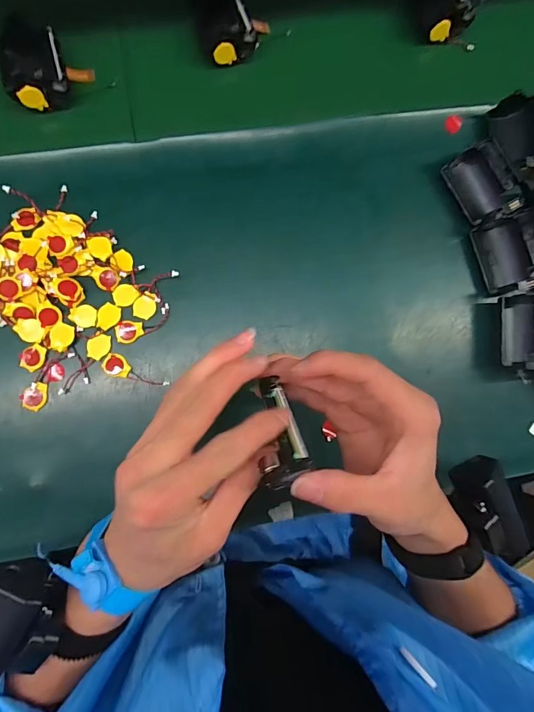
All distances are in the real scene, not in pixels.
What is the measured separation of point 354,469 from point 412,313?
169mm

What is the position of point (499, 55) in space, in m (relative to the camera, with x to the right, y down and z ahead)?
(0.283, -0.368, 0.489)

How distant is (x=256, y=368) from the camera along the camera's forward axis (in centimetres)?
24.5

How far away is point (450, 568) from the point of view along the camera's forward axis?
11.85 inches

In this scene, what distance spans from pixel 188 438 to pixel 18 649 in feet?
0.502

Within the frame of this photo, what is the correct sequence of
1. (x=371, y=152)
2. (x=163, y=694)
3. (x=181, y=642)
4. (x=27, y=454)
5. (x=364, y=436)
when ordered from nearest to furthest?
(x=163, y=694), (x=181, y=642), (x=364, y=436), (x=27, y=454), (x=371, y=152)

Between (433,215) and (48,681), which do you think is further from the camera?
(433,215)

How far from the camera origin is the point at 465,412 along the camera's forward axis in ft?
1.307

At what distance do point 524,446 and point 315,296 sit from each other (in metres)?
0.241

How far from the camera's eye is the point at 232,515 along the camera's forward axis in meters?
0.240

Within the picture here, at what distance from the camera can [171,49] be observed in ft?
1.306

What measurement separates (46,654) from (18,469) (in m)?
0.157

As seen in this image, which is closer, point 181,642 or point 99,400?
point 181,642

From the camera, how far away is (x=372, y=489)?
9.43 inches

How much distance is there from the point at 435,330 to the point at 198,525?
0.930 feet

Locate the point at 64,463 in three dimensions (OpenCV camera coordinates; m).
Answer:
(-0.177, 0.092, 0.352)

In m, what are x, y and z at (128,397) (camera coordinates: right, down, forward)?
(-0.123, 0.036, 0.357)

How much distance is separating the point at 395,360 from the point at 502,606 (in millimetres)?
200

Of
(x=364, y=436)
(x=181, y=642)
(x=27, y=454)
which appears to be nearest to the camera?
(x=181, y=642)

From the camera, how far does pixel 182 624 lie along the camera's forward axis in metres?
0.268

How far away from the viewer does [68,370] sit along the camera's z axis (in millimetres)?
351

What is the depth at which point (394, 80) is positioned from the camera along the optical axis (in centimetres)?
46.9

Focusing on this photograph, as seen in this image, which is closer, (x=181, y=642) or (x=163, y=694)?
(x=163, y=694)
